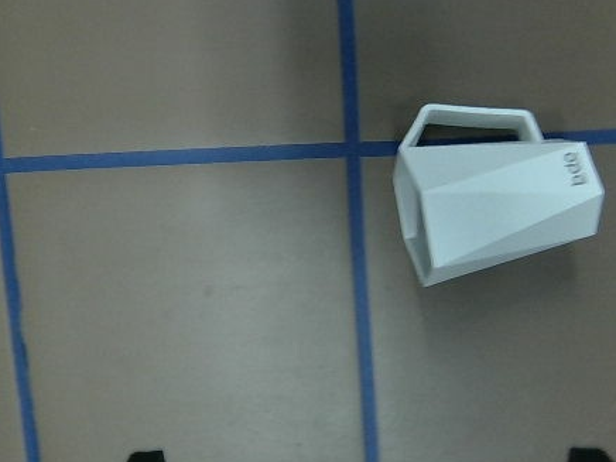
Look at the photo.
Q1. Is it point [113, 117] or point [574, 454] that's closer to the camera?
(a) point [113, 117] (b) point [574, 454]
A1. b

Q2. how much further back is point [613, 424] compared to point [435, 182]
(a) 10.4cm (b) 6.1cm (c) 3.6cm
A2. a

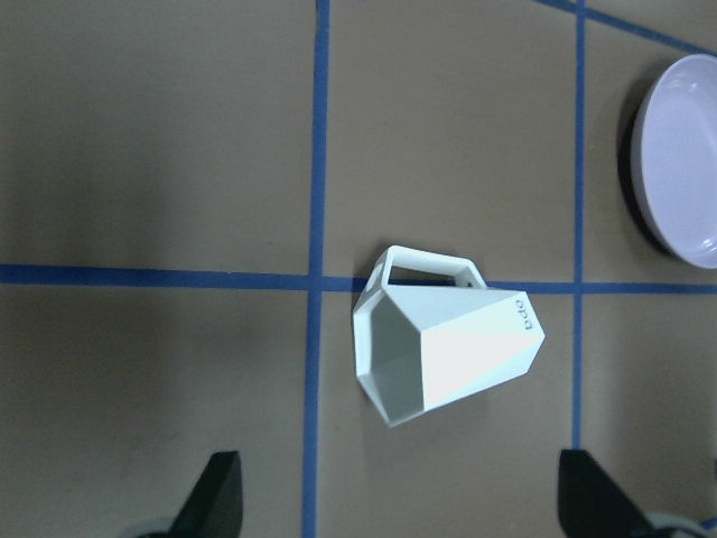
Q3. Is it point [561, 508] or point [533, 154] that's closer to the camera?
(a) point [533, 154] (b) point [561, 508]
A3. b

Q4. how much further back is point [281, 81] compared to point [12, 103]
(a) 7.8cm (b) 11.7cm (c) 26.1cm (d) 17.5cm
A4. a

